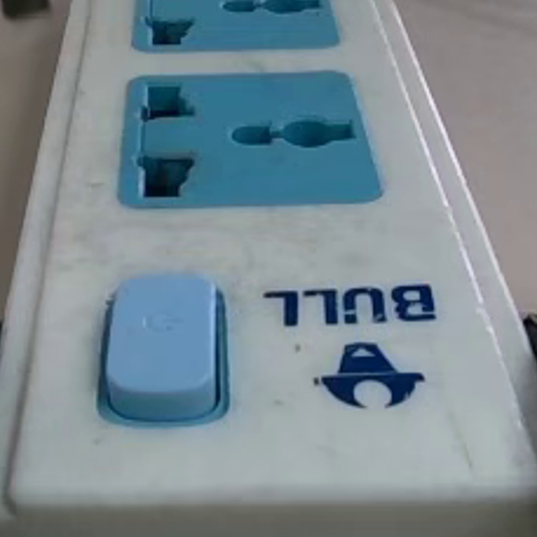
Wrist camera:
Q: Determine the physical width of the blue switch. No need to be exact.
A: roughly 1 centimetre
